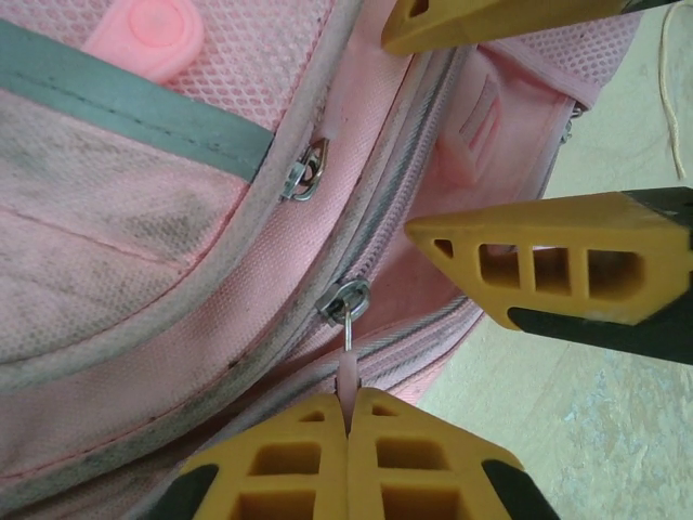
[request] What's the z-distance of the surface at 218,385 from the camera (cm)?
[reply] Roughly 9.4 centimetres from the viewpoint.
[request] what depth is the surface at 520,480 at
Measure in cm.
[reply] The depth is 5.9 centimetres.
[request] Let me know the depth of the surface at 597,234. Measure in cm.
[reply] 7.4 centimetres.
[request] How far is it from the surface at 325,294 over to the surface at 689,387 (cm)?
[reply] Somewhere around 26.5 centimetres.
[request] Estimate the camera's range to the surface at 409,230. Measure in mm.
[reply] Approximately 101 millimetres.
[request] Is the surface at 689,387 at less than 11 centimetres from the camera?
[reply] No.
